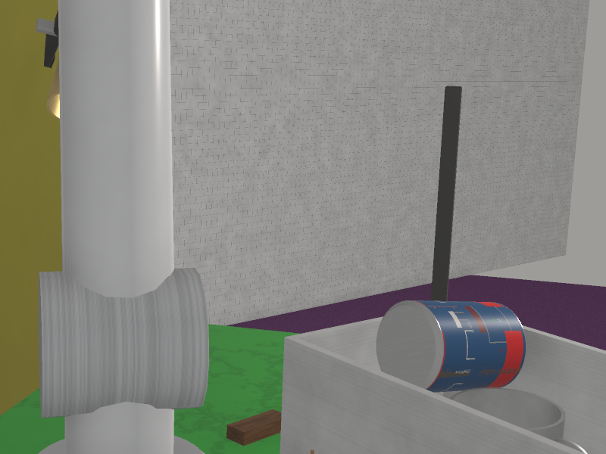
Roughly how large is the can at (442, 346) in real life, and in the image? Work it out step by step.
Actual size ≈ 12.6 cm
Edge pixels: (376, 346), (526, 346)
Size in pixels = 526 − 376 = 150 px
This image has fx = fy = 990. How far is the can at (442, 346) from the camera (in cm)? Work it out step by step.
Distance from the camera = focal length × actual size / size in pixels = 990 × 12.6 / 150 = 83.2 cm
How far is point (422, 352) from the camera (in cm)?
77.0
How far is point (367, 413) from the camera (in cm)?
74.2
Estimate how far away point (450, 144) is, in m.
3.776
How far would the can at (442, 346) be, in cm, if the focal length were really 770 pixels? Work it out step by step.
Distance from the camera = focal length × actual size / size in pixels = 770 × 12.6 / 150 = 64.7 cm
